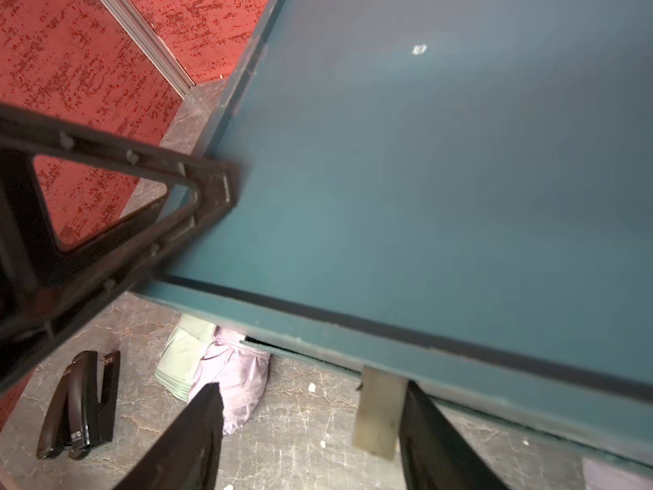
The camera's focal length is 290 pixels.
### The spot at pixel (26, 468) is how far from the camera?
about 356mm

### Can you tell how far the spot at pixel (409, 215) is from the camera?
about 81mm

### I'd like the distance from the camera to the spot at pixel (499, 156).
about 80mm

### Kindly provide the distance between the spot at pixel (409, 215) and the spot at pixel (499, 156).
about 27mm

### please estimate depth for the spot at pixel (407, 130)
about 94mm

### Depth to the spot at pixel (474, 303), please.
about 67mm

